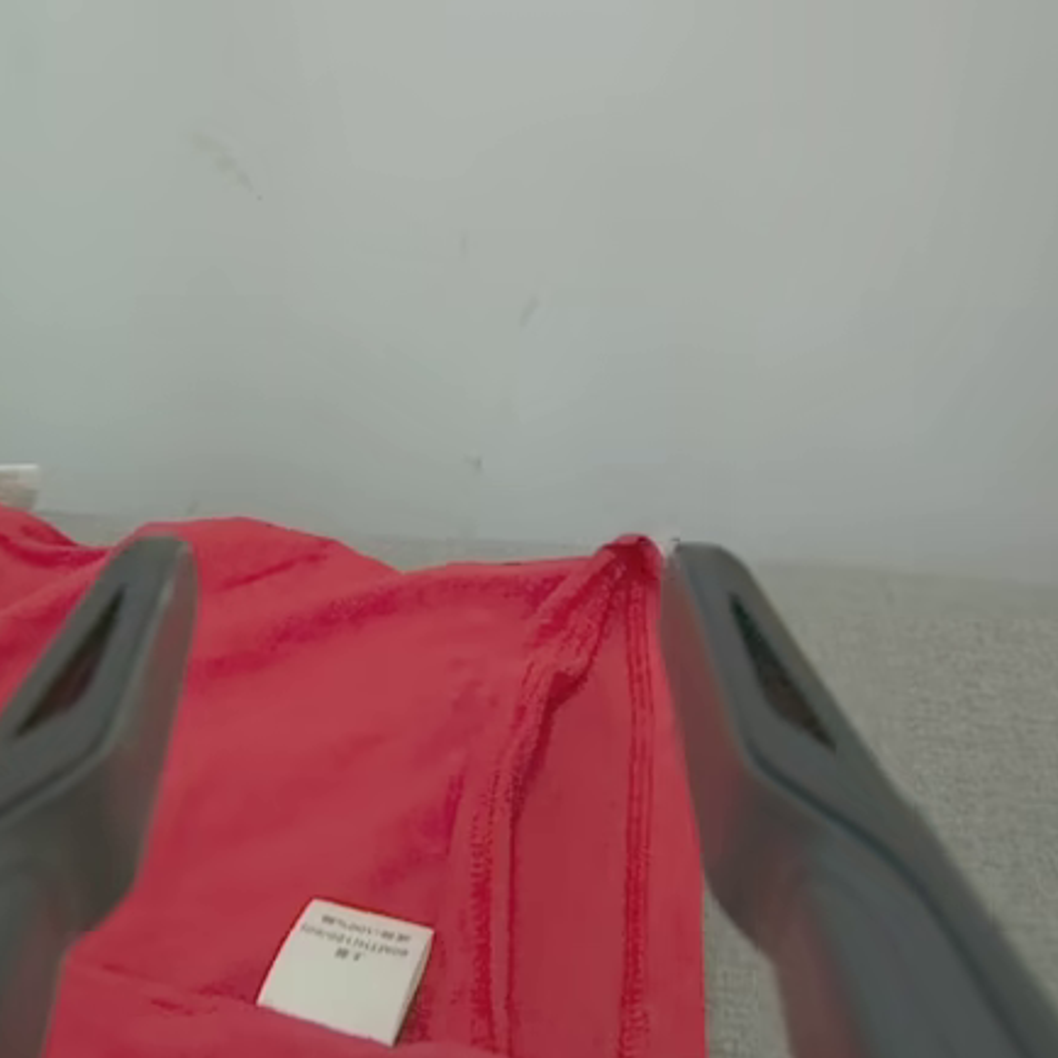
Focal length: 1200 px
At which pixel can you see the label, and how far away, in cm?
column 344, row 971, 22.7 centimeters
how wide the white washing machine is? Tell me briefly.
This image doesn't seem to have a white washing machine in it.
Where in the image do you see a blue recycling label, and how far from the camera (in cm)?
I can't answer that: there isn't a blue recycling label in the photo.
